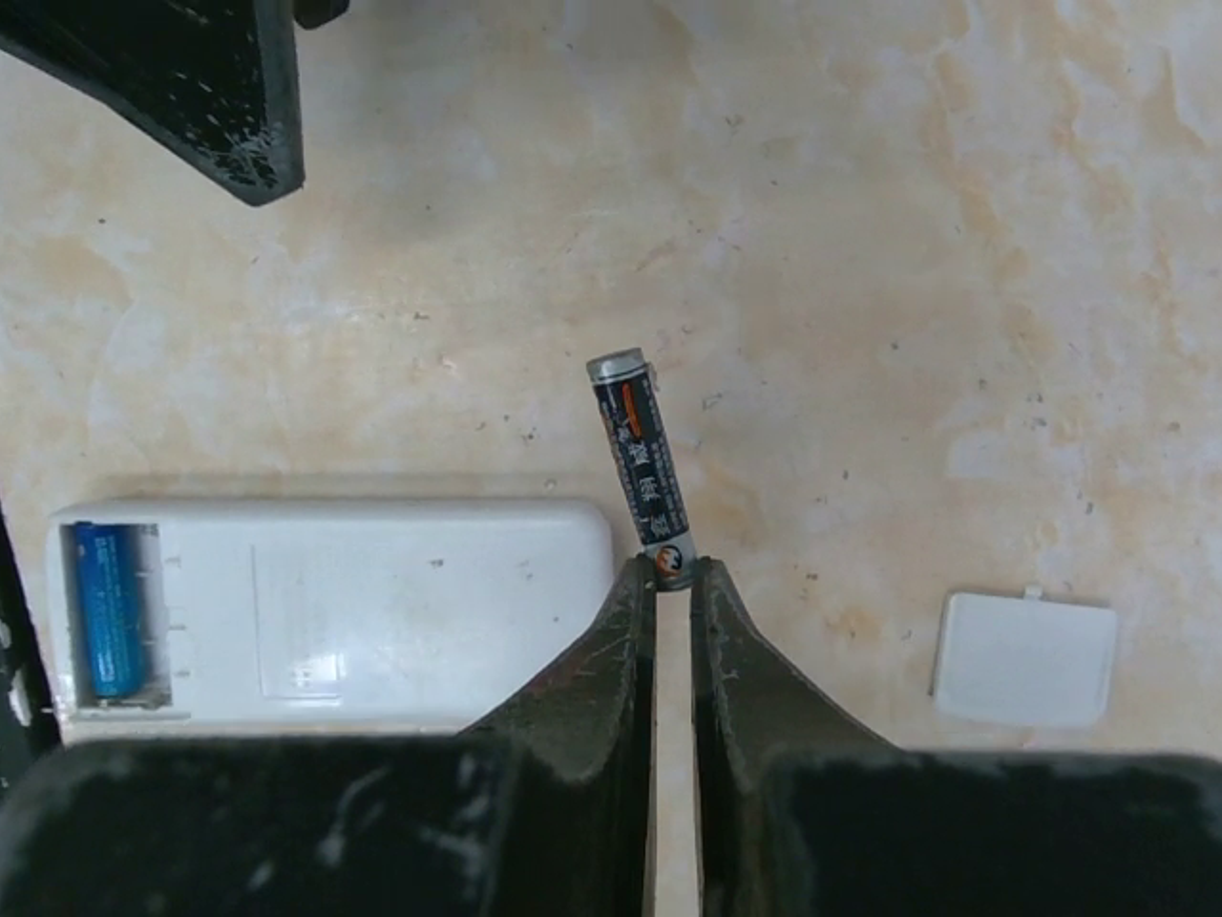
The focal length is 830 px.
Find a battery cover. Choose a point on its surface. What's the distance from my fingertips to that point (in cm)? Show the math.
Where the fingertips would meet: at (681, 578), depth ≈ 14.9 cm
Battery cover: at (1024, 661), depth ≈ 22.6 cm
Ahead = object depth − fingertip depth = 22.6 − 14.9 = 7.7 cm
Right of the fingertips ≈ 9.2 cm
Down from the fingertips ≈ 3.4 cm
Straight-line distance = √(ahead² + right² + down²) = √(7.7² + 9.2² + 3.4²) = 12.5 cm
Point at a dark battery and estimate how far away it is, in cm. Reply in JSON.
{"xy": [638, 449], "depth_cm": 13.7}
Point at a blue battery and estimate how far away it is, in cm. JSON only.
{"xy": [111, 614], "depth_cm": 19.5}
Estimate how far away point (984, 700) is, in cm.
22.5
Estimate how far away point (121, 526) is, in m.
0.193
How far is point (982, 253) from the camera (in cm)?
21.3
